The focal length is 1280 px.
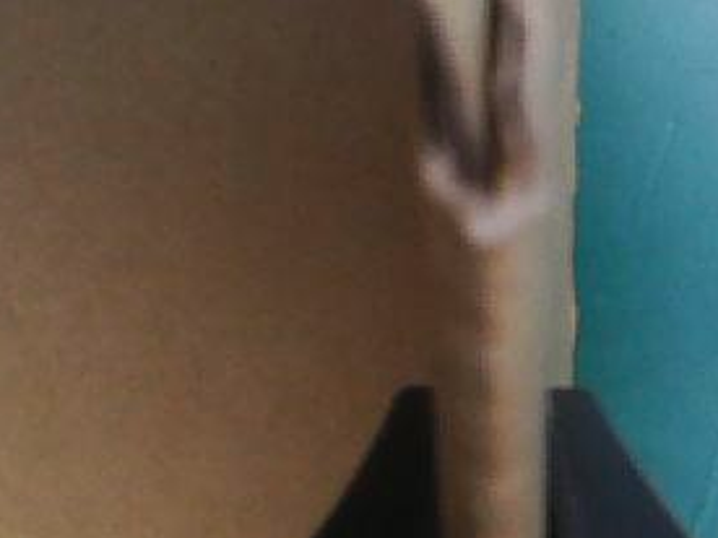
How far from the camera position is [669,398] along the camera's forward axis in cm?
21.5

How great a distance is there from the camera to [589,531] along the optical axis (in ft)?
0.30

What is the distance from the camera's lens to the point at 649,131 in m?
0.21

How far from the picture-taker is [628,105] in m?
0.21

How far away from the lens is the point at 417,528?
3.70 inches
